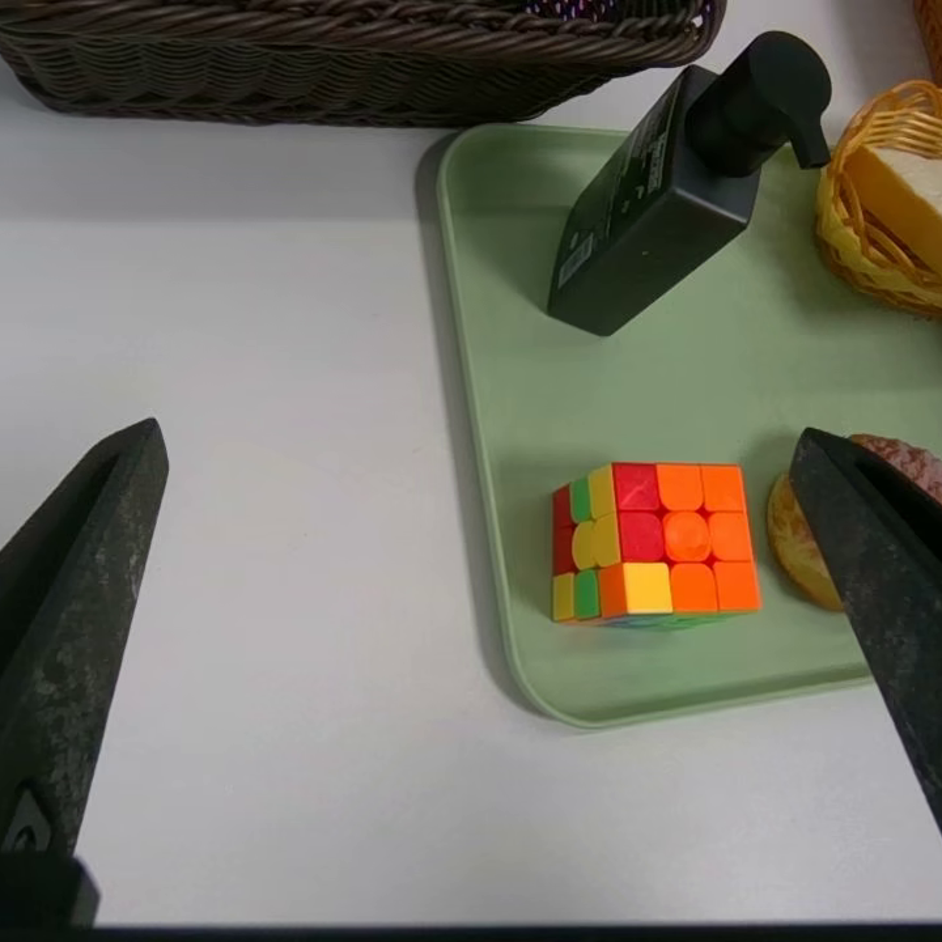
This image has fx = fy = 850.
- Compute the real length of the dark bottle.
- ~5.2 inches
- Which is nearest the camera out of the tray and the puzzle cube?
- the puzzle cube
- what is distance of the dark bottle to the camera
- ~11.4 inches
